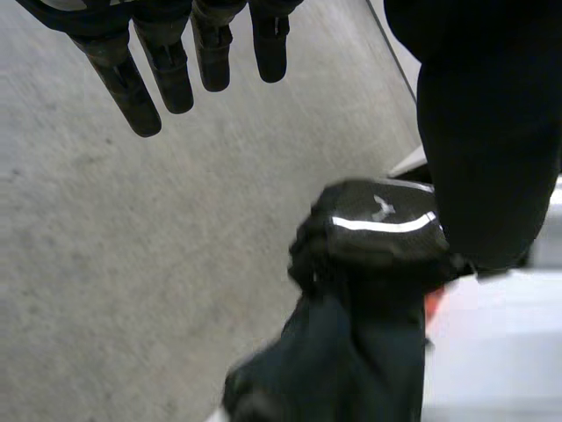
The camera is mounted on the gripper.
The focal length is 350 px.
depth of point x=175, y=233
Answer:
Point x=175, y=233 sits about 76.2 cm away.
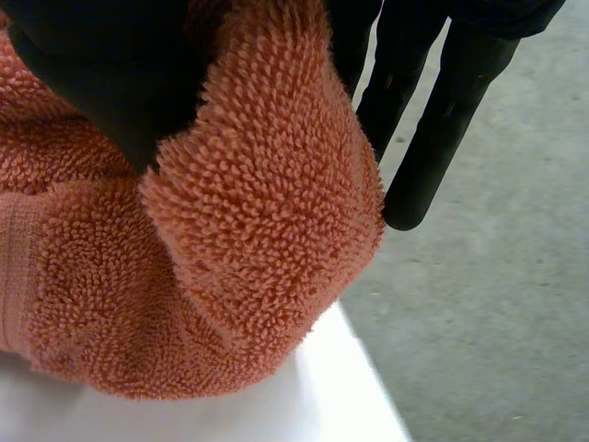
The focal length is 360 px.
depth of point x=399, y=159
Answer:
Point x=399, y=159 sits about 48.0 cm away.
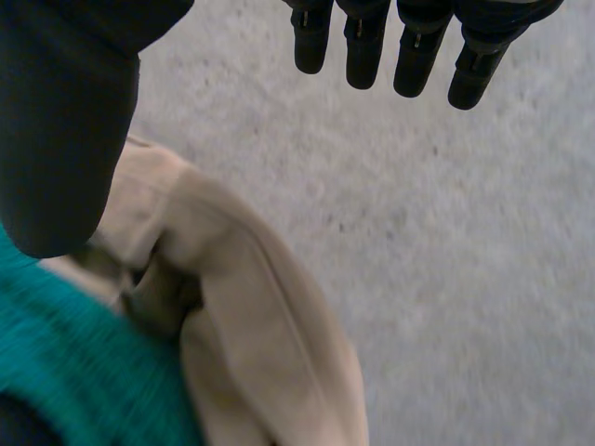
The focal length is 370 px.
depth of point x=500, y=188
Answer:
Point x=500, y=188 sits about 54.7 cm away.
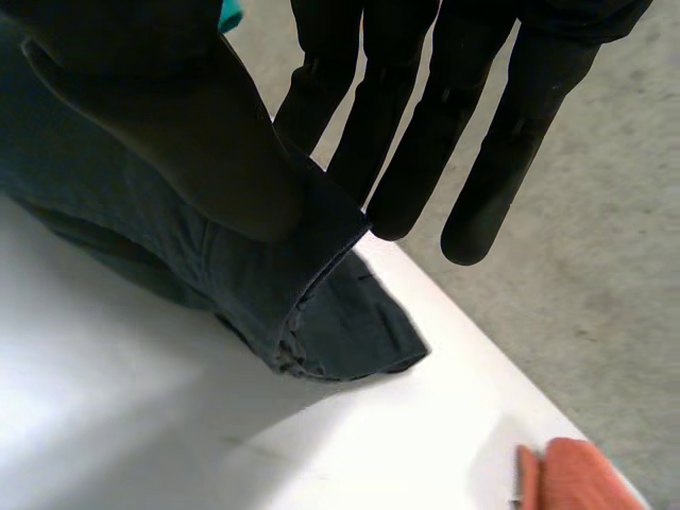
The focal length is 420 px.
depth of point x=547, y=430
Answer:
Point x=547, y=430 sits about 54.6 cm away.
